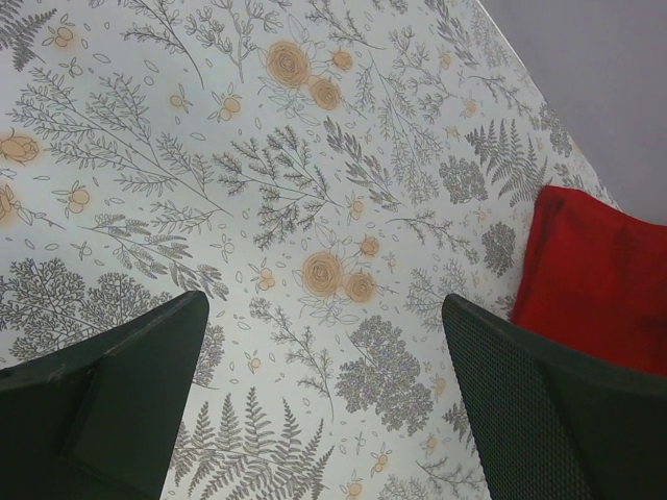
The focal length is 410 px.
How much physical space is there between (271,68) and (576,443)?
0.341m

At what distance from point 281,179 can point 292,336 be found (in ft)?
0.432

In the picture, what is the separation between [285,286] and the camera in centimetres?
34.0

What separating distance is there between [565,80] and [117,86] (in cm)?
50.6

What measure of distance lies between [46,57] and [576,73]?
54.3 cm

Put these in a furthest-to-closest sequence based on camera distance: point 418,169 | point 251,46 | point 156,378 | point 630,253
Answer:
1. point 630,253
2. point 418,169
3. point 251,46
4. point 156,378

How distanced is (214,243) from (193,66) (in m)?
0.136

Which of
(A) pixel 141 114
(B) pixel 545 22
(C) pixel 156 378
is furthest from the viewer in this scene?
(B) pixel 545 22

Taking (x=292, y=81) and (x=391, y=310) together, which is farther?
(x=391, y=310)

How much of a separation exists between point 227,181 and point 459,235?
9.87 inches

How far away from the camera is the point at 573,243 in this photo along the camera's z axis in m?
0.515

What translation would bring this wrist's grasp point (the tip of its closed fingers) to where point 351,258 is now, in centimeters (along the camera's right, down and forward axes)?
(2.5, -1.3, 22.2)

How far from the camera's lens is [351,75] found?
377 mm

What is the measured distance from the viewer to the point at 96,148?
278 mm

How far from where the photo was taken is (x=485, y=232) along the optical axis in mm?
455

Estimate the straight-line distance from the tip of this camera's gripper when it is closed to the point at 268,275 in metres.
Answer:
0.190

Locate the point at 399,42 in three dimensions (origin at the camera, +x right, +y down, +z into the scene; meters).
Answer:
(0.074, -0.211, 0.405)

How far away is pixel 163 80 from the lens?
11.78 inches

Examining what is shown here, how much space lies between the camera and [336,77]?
369 millimetres

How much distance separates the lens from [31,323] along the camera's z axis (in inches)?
10.15

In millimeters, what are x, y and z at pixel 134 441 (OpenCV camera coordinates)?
(-45, 45, 96)

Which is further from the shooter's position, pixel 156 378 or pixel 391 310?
pixel 391 310

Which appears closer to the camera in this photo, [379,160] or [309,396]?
[309,396]

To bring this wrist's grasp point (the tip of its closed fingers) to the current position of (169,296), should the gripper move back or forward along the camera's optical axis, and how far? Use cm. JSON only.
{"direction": "forward", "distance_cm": 14.8}

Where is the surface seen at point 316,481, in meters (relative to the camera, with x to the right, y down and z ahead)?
(-0.008, 0.196, 0.349)

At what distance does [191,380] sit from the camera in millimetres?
135

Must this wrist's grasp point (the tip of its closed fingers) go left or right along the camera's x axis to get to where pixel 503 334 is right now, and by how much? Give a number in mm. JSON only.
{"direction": "right", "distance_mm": 46}
